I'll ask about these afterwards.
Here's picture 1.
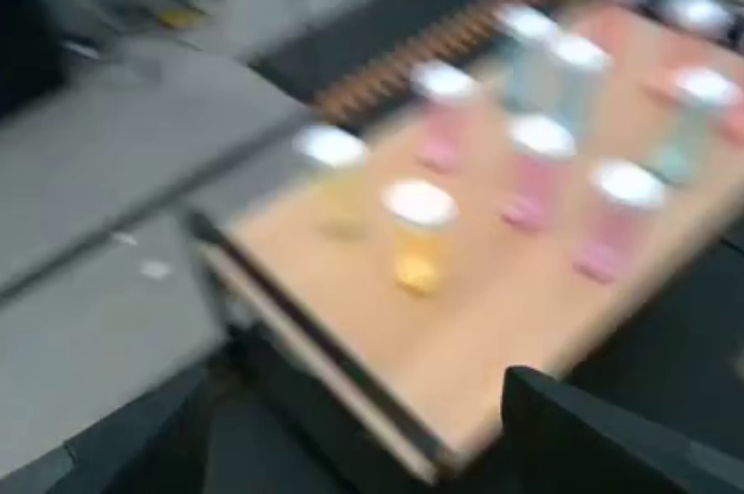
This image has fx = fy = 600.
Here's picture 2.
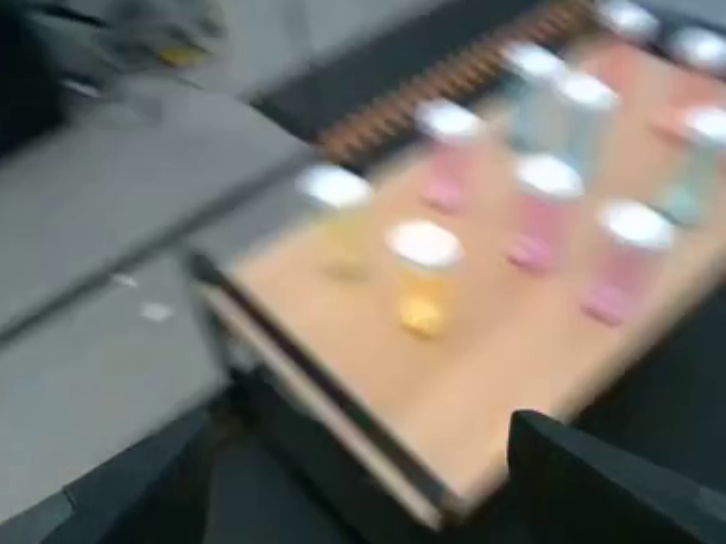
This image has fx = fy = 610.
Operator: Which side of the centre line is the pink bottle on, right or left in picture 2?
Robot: right
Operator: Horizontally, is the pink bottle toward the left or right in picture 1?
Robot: right
